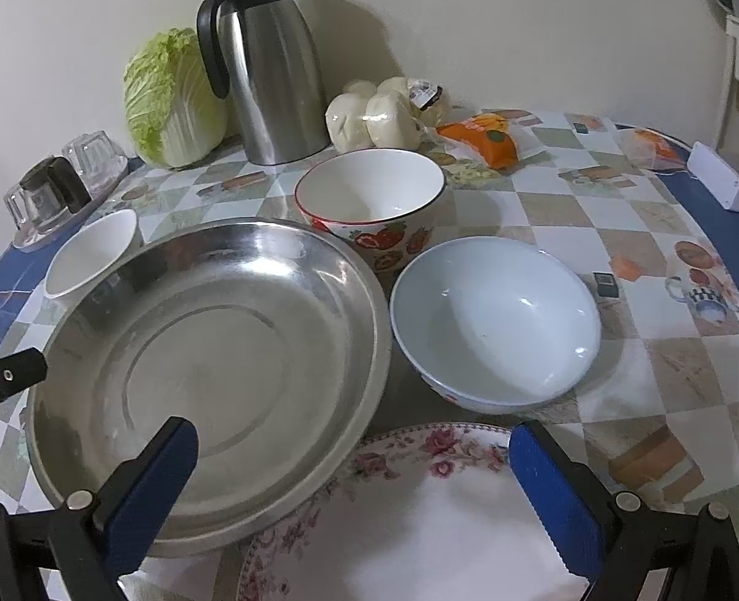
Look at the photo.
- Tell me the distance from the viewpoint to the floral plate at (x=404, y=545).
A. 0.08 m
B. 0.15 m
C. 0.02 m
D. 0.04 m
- B
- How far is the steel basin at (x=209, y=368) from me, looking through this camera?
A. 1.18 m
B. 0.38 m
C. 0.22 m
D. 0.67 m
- C
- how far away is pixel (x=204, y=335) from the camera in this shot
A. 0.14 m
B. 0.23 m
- B
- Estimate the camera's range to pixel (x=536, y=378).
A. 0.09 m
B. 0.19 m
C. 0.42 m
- B
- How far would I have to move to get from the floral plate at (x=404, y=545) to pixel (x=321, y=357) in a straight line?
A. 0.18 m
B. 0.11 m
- B
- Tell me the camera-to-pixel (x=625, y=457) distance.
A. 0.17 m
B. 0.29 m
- A
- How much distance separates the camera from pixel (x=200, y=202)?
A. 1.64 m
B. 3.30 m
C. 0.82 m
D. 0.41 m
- D
